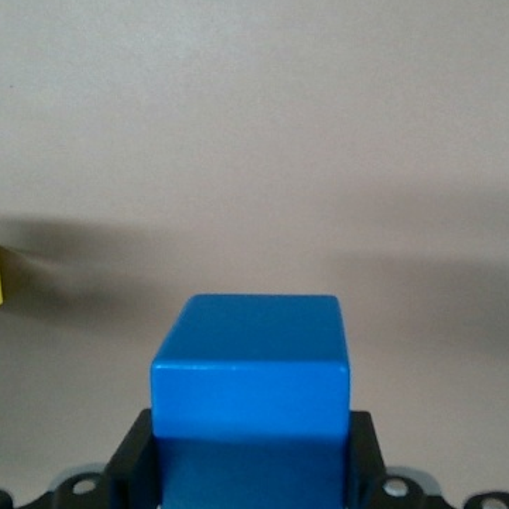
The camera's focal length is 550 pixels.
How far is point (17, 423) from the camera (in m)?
0.459
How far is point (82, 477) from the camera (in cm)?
11.9
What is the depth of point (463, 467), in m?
0.419
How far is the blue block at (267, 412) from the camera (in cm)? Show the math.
Real size ≈ 4.7 cm
Edge pixels: (152, 412), (347, 412)
Size in the image = 347 − 152 = 195 px
Distance = focal length × real size / size in the image = 550 × 4.7 / 195 = 13.3 cm
